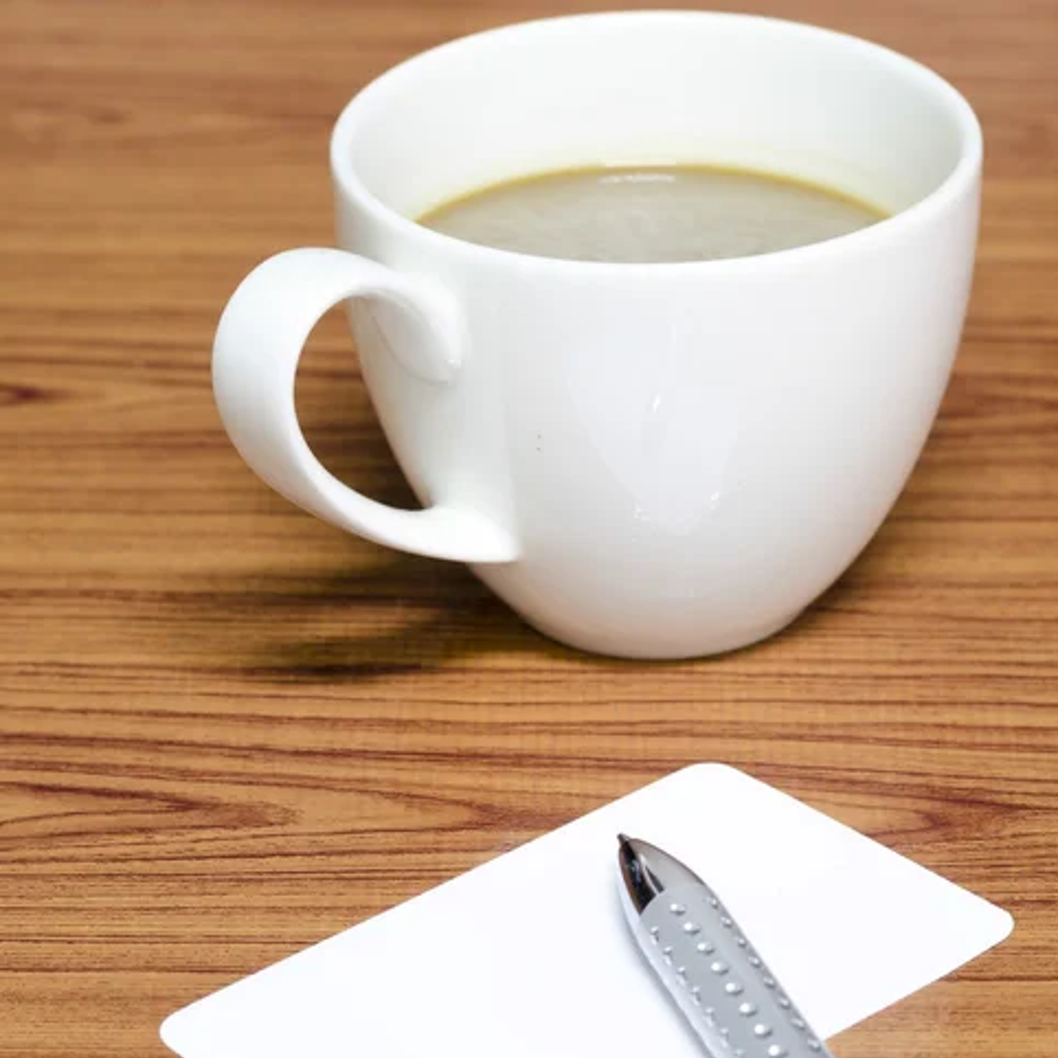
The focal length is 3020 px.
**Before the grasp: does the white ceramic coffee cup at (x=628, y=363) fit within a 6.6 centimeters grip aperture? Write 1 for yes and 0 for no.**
0

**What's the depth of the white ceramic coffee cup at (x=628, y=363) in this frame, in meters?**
0.38 meters

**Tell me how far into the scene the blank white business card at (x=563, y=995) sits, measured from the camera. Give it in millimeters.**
357 millimeters

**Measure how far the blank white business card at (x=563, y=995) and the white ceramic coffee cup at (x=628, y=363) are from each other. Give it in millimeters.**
80 millimeters

